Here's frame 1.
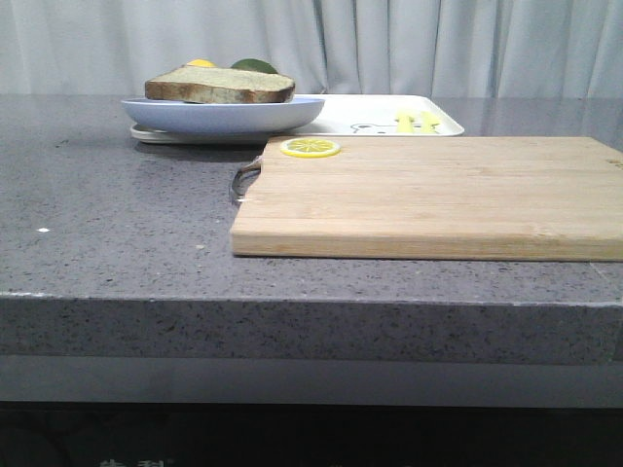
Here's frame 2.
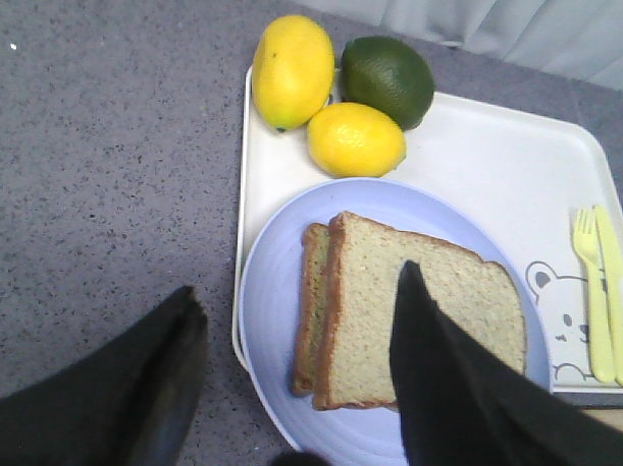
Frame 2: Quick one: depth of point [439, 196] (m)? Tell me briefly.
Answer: From the lens, point [439, 196] is about 0.441 m away.
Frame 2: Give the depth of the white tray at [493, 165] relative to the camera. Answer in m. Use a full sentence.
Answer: The camera is separated from the white tray at [493, 165] by 0.477 m.
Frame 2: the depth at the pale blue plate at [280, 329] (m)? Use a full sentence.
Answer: The estimated depth of the pale blue plate at [280, 329] from the camera is 0.328 m.
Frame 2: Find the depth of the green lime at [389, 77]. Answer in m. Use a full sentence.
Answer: The green lime at [389, 77] appears at a camera distance of 0.365 m.
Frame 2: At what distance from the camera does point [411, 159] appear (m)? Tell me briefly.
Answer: Point [411, 159] has a depth from the camera of 0.443 m.
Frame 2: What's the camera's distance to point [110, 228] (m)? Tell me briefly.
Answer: The camera is separated from point [110, 228] by 0.326 m.
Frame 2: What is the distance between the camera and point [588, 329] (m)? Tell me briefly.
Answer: By my estimate, point [588, 329] is 0.440 m from the camera.
